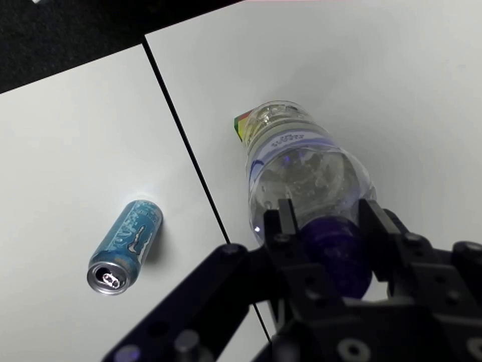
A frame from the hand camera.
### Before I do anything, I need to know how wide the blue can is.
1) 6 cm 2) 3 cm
1) 6 cm

